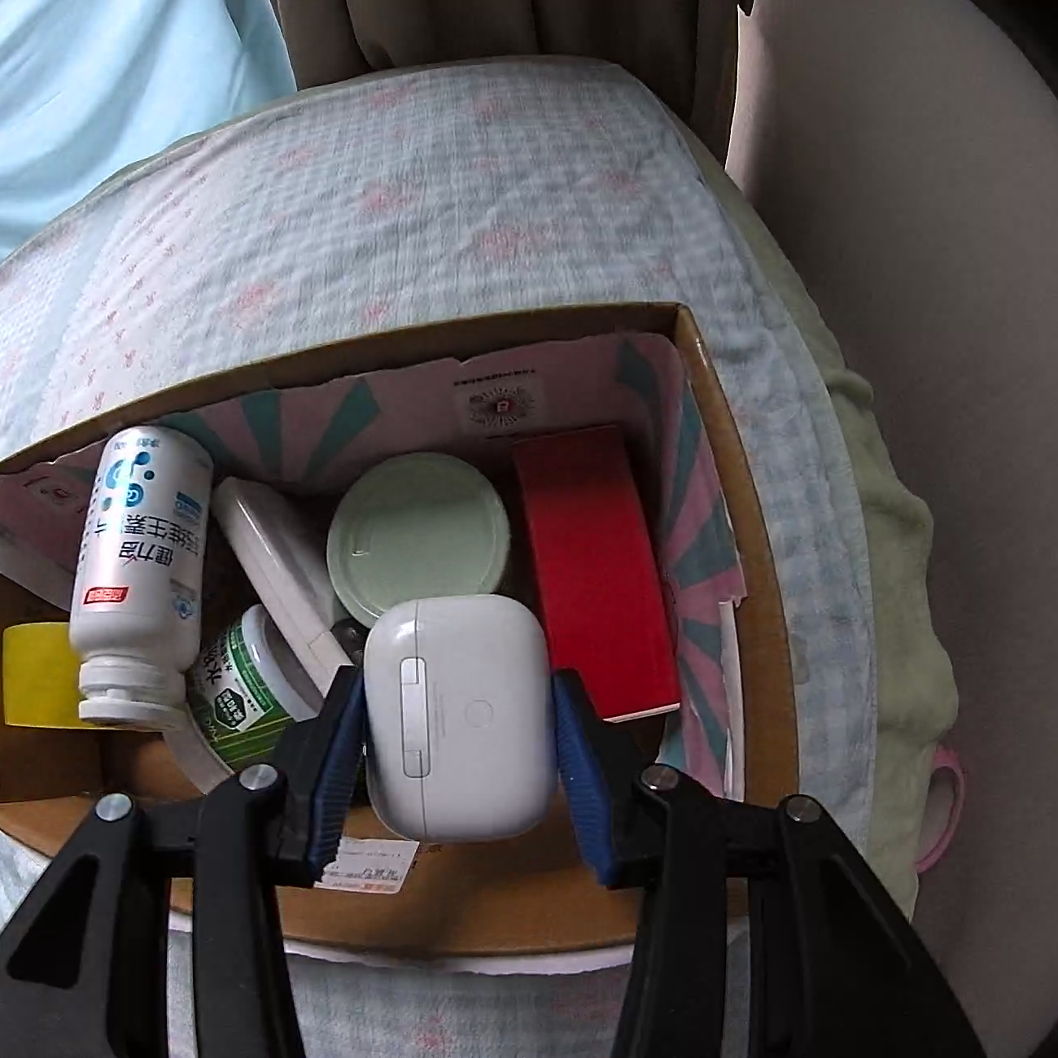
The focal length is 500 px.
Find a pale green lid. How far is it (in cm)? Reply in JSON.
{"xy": [419, 526], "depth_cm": 17.8}
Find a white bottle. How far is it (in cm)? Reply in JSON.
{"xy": [134, 618], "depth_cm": 13.1}
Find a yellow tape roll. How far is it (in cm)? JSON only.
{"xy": [39, 662], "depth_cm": 14.5}
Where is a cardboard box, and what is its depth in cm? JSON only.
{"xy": [504, 898], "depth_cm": 11.3}
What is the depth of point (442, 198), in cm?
28.0
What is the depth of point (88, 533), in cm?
14.0
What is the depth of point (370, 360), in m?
0.14
